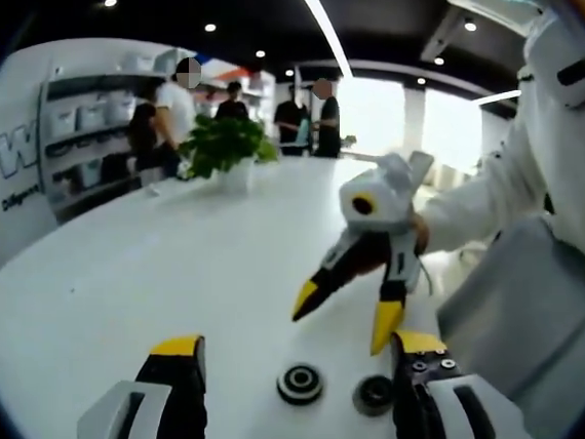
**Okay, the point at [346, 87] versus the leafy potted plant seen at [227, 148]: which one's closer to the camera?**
The leafy potted plant seen at [227, 148]

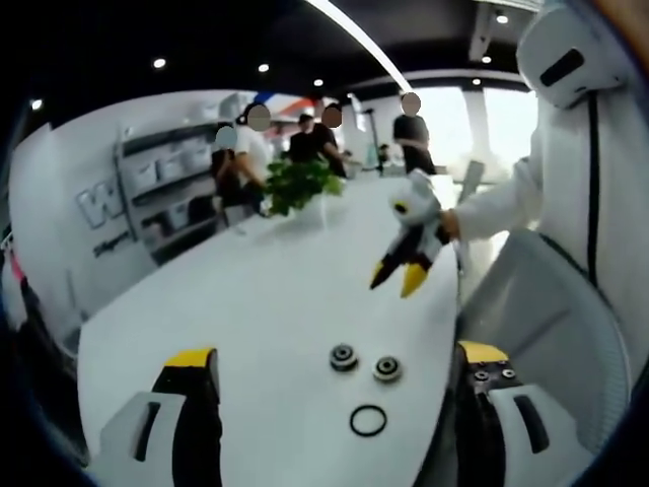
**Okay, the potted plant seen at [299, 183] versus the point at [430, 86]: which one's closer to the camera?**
The potted plant seen at [299, 183]

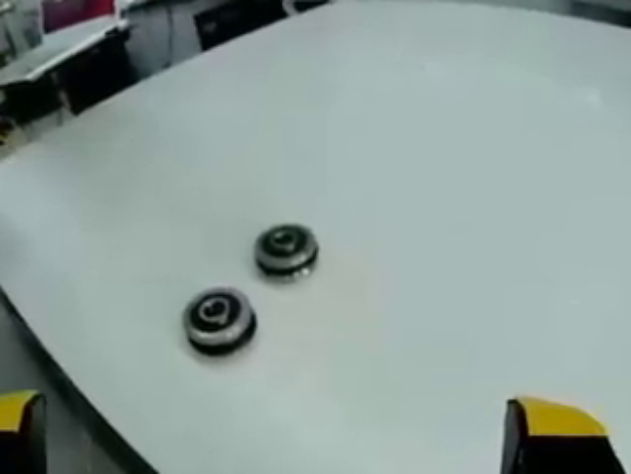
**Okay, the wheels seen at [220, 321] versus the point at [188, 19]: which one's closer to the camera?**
The wheels seen at [220, 321]

